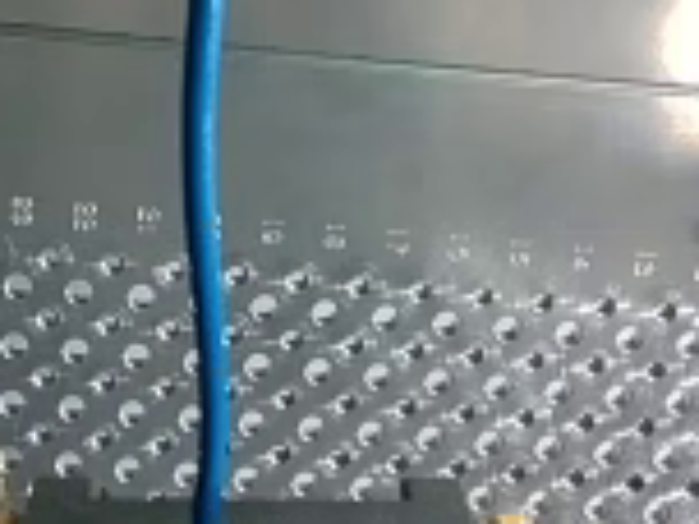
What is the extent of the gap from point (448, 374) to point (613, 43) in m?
0.116

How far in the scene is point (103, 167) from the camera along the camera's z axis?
1.415 feet

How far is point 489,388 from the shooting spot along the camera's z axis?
1.519ft

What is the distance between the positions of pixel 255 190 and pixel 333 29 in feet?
0.179

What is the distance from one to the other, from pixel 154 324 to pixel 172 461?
4.9cm

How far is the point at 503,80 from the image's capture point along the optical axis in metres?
0.438

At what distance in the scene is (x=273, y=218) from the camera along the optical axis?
1.444 ft

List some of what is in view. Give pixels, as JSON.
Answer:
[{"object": "blue cable", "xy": [209, 241]}]

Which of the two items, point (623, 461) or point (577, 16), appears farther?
point (623, 461)

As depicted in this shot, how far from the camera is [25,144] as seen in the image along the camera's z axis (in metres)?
0.427

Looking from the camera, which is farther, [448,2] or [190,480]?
[190,480]

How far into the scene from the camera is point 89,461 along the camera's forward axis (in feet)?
1.486

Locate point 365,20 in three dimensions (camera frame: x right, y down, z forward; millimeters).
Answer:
(4, -73, 429)

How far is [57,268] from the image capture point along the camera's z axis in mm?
437

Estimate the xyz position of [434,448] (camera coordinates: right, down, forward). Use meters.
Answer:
(0.029, 0.062, 0.464)

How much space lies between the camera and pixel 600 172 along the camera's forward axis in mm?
447

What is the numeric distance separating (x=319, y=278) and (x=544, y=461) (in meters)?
0.100

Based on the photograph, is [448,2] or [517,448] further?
[517,448]
